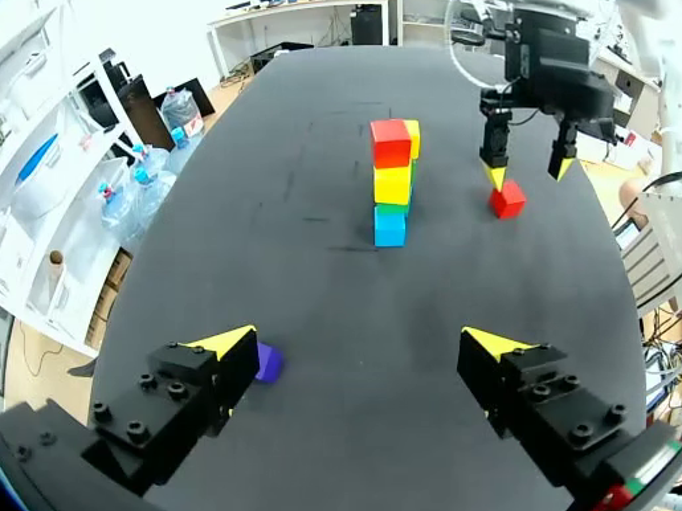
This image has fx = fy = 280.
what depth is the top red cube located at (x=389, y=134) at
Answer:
0.214 m
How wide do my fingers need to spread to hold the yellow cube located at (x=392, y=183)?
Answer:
0.030 m
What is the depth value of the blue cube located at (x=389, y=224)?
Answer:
0.272 m
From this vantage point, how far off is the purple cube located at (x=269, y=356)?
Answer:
0.204 m
